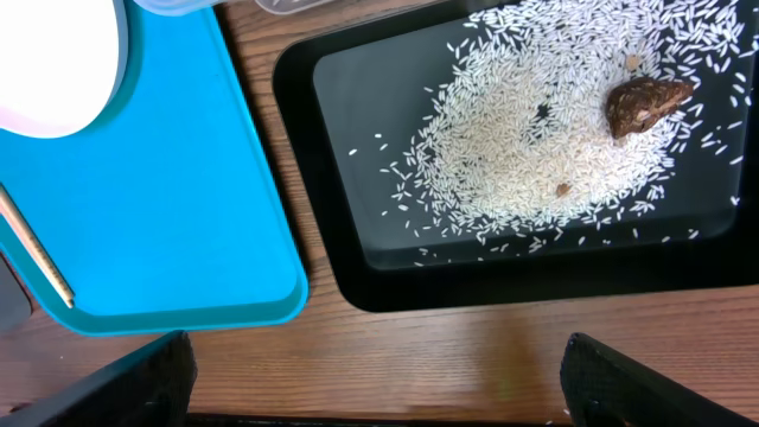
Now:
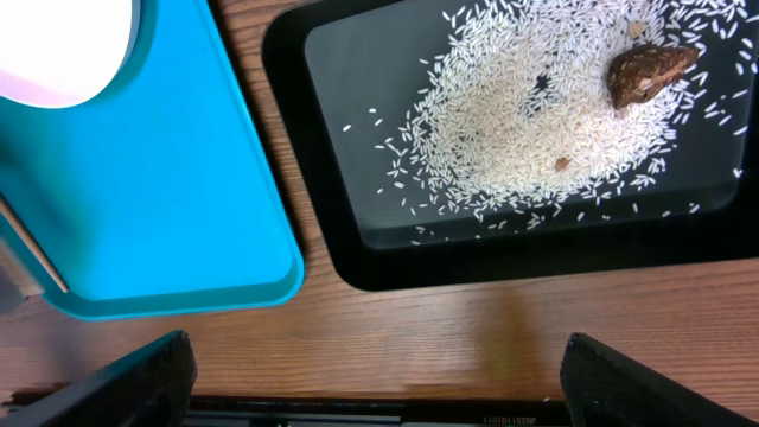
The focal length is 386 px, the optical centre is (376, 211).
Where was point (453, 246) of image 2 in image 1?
[457, 267]
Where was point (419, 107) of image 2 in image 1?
[423, 133]
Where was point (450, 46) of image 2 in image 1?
[453, 76]
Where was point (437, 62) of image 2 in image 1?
[441, 90]
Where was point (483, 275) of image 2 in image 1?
[485, 298]
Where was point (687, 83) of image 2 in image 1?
[683, 114]
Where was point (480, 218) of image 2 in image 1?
[483, 241]
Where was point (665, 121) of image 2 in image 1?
[663, 150]
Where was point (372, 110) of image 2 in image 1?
[378, 136]
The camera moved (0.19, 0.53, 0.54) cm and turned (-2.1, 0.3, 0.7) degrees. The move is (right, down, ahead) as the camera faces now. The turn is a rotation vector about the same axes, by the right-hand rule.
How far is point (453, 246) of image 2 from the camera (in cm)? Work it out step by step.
Same point in image 1: (457, 267)
Lens distortion: small
Corrected for the turn = (457, 267) rotated by (2.1, -0.3, -0.7) degrees = (455, 252)
Disparity in y = 252 − 246 = 6 px, too small to triangulate
Depth by eye ≈ 29.1 cm
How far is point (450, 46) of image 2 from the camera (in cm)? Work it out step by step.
Same point in image 1: (453, 76)
Lens distortion: small
Corrected for the turn = (453, 76) rotated by (2.1, -0.3, -0.7) degrees = (450, 59)
Disparity in y = 59 − 46 = 13 px
Pixels from centre = 59 − 211 = -152 px
Depth = (focal length × move down − pixels from centre × move ahead) / disparity = (386 × 0.53 − (-152) × 0.54) / 13 = (204.58 − (-82.08)) / 13 = 286.66 / 13 = 22.1 cm
